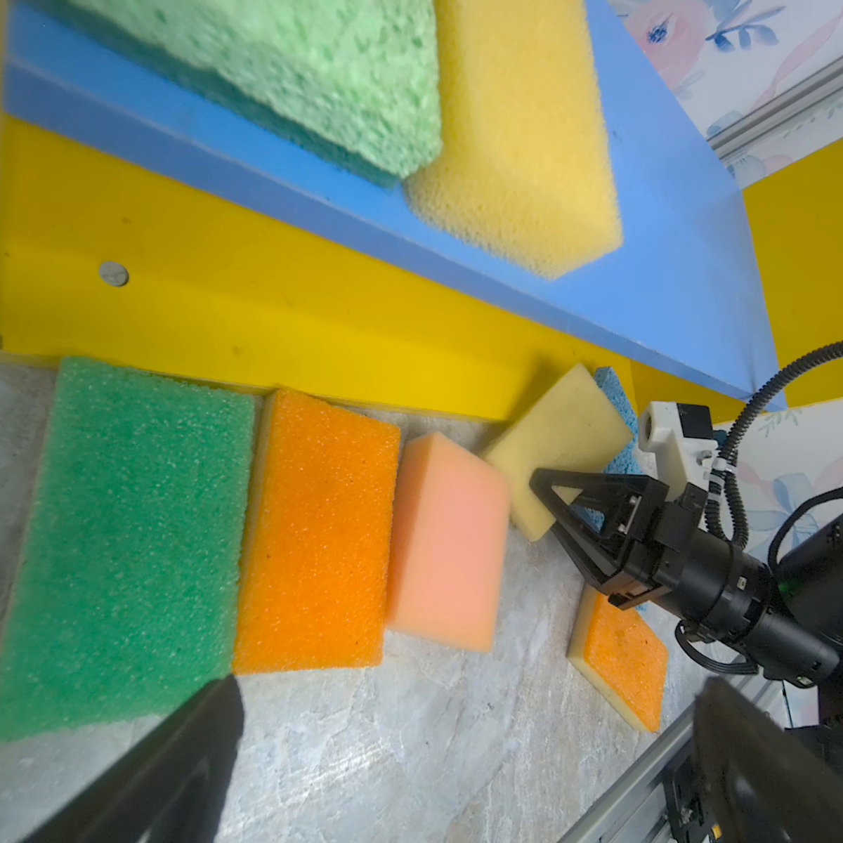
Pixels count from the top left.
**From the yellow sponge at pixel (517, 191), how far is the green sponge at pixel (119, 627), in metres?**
roughly 0.185 m

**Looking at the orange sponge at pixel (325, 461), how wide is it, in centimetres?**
Looks like 6.9 cm.

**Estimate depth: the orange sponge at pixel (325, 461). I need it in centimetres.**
It's about 23.0 cm away.

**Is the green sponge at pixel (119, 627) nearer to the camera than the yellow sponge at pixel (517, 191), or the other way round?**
Should be the yellow sponge.

